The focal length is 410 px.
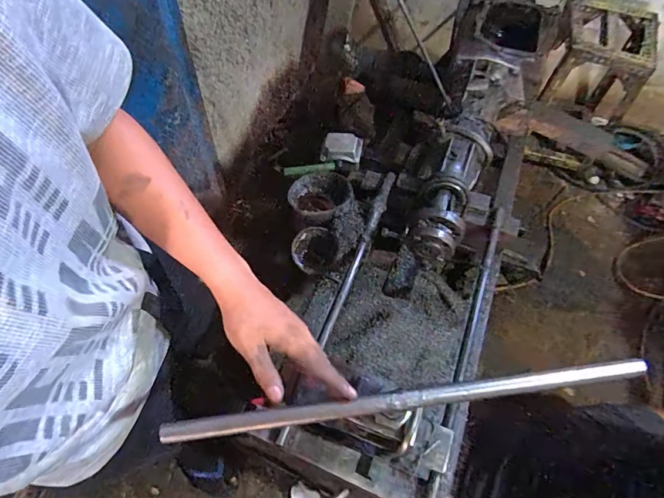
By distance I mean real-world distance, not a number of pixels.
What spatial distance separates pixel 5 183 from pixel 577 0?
5.556 ft

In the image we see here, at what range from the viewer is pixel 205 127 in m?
1.236

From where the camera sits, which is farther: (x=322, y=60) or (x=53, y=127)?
(x=322, y=60)

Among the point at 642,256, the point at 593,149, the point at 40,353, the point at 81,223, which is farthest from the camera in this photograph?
the point at 593,149

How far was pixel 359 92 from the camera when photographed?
1885mm

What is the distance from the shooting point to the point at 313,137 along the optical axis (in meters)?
1.728

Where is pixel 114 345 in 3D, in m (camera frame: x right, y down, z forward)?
(-0.219, 0.097, 0.396)

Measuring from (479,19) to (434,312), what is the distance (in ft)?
2.339

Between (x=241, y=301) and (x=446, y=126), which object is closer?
(x=241, y=301)

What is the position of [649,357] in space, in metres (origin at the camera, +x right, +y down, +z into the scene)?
(0.937, 0.325, 1.333)

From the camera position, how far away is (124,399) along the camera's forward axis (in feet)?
1.453

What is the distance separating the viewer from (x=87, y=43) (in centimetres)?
31.6

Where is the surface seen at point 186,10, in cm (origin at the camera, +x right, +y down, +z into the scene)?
(-38.5, -62.8, 105.5)

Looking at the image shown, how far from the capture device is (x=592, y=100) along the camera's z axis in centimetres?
164.1

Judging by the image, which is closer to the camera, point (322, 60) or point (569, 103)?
point (569, 103)

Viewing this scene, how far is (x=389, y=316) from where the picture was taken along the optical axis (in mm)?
1165

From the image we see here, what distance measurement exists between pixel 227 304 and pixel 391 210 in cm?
42.9

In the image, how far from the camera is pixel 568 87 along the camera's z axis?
5.246ft

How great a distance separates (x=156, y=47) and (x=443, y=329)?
102.6 cm

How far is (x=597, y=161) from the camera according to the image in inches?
69.54

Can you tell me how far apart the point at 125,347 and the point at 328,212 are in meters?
0.455

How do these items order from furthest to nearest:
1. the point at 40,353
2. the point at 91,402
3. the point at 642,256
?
the point at 642,256 → the point at 91,402 → the point at 40,353

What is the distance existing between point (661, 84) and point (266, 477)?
6.259 feet
